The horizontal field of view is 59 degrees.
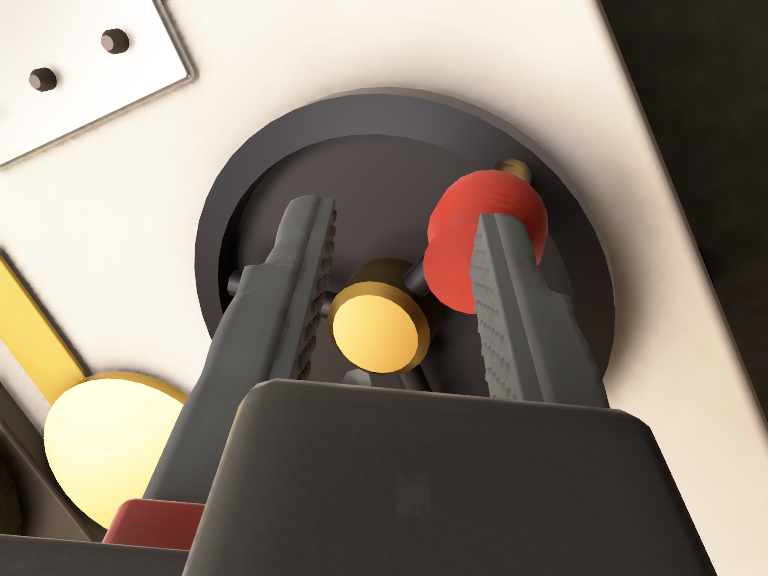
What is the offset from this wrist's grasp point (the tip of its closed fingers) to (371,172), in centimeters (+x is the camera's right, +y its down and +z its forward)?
(-1.0, -3.4, 10.4)

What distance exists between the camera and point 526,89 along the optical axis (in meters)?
0.254

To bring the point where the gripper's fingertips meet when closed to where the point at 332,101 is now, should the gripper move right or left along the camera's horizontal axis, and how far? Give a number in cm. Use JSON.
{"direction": "left", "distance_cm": 2.4}

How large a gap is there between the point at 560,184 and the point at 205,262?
0.515 ft

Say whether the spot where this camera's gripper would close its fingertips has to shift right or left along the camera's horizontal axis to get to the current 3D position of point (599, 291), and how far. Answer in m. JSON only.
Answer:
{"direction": "right", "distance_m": 0.076}

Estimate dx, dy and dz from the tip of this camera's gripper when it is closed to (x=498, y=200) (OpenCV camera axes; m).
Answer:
(0.026, -0.011, 0.014)

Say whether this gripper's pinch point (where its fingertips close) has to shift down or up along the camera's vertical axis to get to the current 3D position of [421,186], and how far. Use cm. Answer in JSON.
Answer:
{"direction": "up", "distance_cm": 2.7}

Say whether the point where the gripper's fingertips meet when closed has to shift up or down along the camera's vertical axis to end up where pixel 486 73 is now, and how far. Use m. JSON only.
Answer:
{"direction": "up", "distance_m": 0.068}

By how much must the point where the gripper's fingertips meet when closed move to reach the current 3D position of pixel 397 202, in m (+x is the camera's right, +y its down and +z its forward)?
(0.000, -0.022, 0.107)

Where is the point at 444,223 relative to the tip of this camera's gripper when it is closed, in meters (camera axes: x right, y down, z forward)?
(0.011, -0.004, 0.013)

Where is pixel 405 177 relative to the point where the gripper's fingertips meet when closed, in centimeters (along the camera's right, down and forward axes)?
(0.3, -3.1, 10.1)

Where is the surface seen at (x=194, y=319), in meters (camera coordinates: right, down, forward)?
(-0.098, 0.016, 0.351)

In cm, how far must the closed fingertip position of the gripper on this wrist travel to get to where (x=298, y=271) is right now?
4.6

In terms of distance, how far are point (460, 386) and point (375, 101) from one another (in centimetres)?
13.2

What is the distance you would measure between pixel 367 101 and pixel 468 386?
0.133 meters

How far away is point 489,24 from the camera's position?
24.8 cm

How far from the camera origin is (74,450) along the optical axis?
0.399 m

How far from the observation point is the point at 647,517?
4.2 centimetres

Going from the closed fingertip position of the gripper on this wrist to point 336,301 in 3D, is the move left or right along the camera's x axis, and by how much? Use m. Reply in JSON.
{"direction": "left", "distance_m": 0.024}

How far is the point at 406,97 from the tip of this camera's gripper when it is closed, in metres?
0.095
